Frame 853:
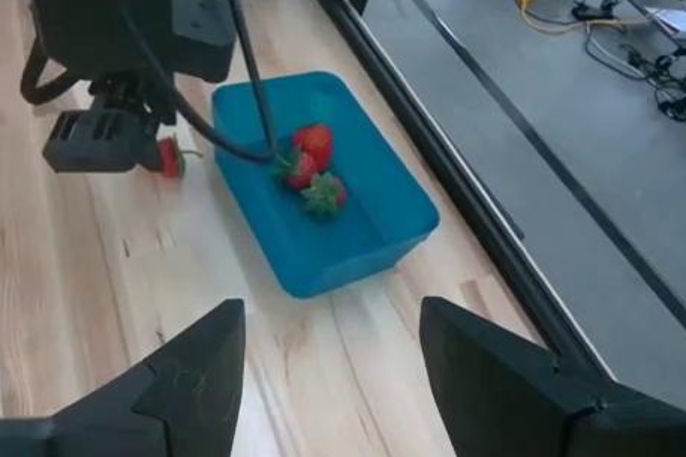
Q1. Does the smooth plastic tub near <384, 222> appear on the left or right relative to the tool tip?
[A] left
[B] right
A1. [B] right

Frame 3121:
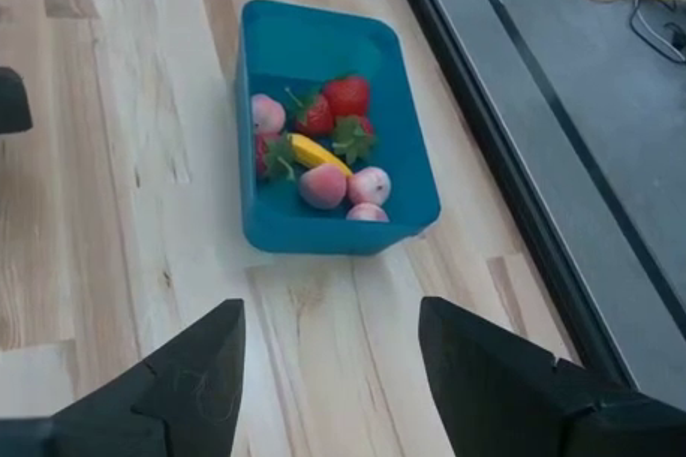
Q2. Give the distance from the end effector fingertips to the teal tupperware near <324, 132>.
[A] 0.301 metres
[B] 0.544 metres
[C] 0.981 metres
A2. [A] 0.301 metres

